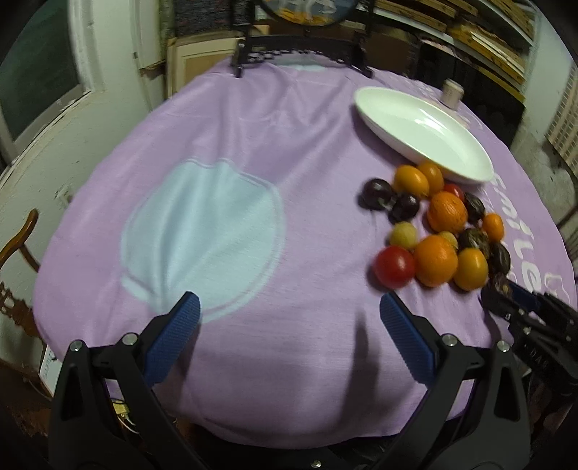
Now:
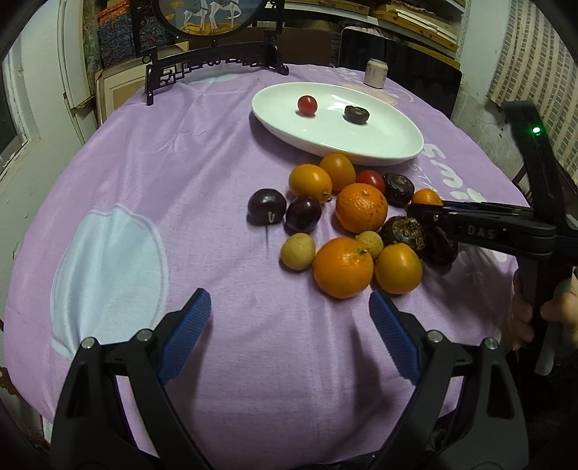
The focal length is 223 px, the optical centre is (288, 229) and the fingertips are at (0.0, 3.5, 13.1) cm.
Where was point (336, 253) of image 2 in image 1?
[437, 245]
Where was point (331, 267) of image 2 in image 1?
[431, 256]
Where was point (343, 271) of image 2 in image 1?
[439, 261]
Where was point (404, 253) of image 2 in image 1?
[478, 256]
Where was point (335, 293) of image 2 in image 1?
[426, 280]
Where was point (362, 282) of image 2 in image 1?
[449, 274]
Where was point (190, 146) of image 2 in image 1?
[295, 124]
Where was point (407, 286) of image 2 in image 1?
[475, 285]
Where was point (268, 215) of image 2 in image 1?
[380, 201]
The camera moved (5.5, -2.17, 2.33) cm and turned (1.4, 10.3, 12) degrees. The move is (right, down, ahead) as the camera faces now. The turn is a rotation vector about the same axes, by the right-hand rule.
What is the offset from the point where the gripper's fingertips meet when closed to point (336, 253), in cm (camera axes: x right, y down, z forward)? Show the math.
In image 1: (437, 245)
Lens distortion: too large to triangulate
Depth by eye ~ 13.3 cm
Right of the camera = (x - centre x) * depth / focal length = (336 - 288) * 13.3 / 223 = 2.9 cm
Down from the camera = (y - centre y) * depth / focal length = (253 - 229) * 13.3 / 223 = 1.4 cm
Offset = (right, down, depth) - fingertips = (2.9, 1.4, 13.3) - (0.0, 3.5, 13.1) = (2.9, -2.1, 0.2) cm
Between the fingers? no
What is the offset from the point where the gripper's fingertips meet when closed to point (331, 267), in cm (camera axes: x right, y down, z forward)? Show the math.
In image 1: (431, 256)
Lens distortion: too large to triangulate
Depth by eye ~ 12.9 cm
Right of the camera = (x - centre x) * depth / focal length = (331 - 288) * 12.9 / 223 = 2.5 cm
Down from the camera = (y - centre y) * depth / focal length = (267 - 229) * 12.9 / 223 = 2.2 cm
Offset = (right, down, depth) - fingertips = (2.5, 2.2, 12.9) - (0.0, 3.5, 13.1) = (2.5, -1.3, -0.2) cm
Between the fingers? maybe
